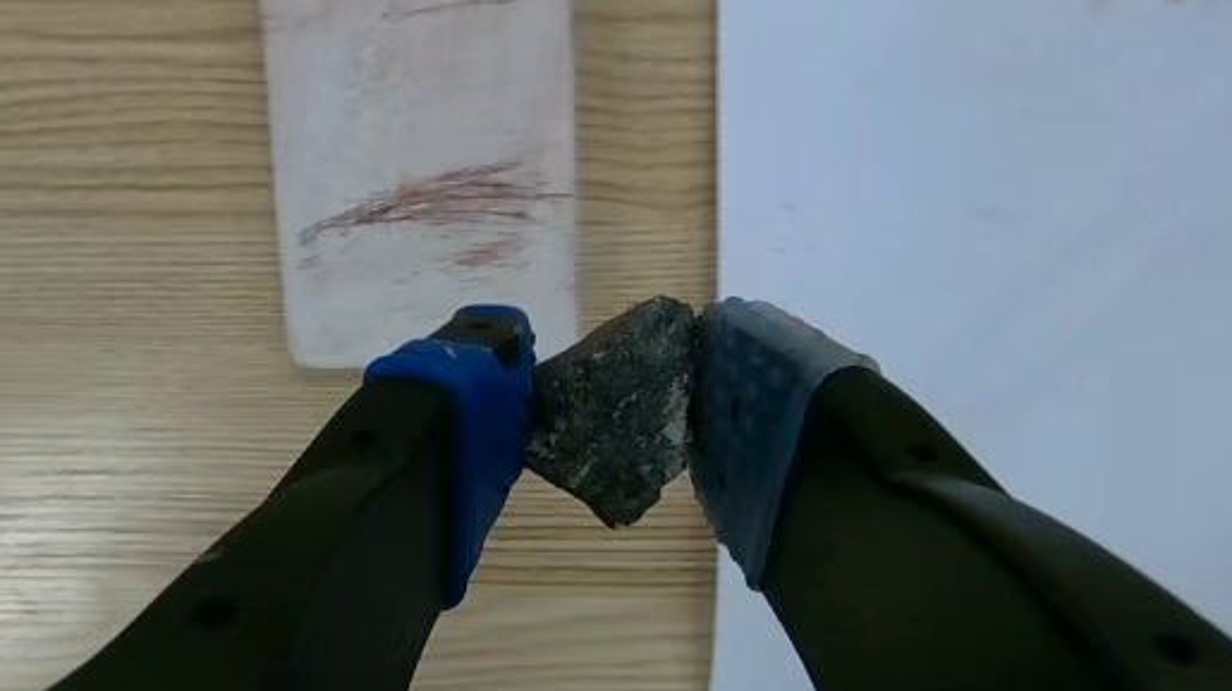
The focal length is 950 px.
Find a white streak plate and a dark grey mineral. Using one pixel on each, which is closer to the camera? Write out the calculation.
White streak plate: pixel (419, 99), depth ≈ 18.5 cm
Dark grey mineral: pixel (611, 438), depth ≈ 12.9 cm
Compare the depths: 12.9 < 18.5
Answer: dark grey mineral
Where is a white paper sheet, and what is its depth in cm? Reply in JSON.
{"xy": [1001, 173], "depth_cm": 19.1}
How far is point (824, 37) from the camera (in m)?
0.189
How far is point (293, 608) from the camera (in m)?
0.074
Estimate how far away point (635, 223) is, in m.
0.199
